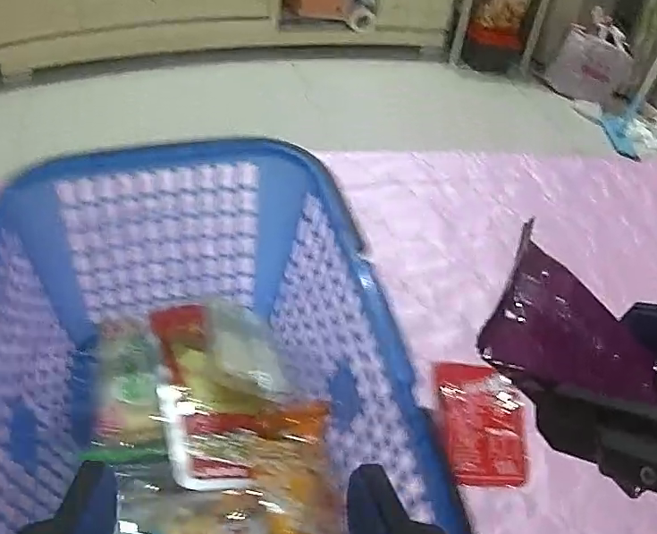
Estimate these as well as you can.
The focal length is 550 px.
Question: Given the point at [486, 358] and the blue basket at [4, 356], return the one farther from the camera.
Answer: blue basket at [4, 356]

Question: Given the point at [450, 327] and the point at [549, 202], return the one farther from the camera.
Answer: point at [549, 202]

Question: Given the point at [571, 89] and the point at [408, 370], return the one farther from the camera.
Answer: point at [571, 89]

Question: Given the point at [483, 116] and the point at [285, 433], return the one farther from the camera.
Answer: point at [483, 116]

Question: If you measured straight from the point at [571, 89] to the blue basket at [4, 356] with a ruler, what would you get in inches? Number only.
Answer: 77.3

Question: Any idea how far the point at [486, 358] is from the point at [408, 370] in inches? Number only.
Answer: 3.2

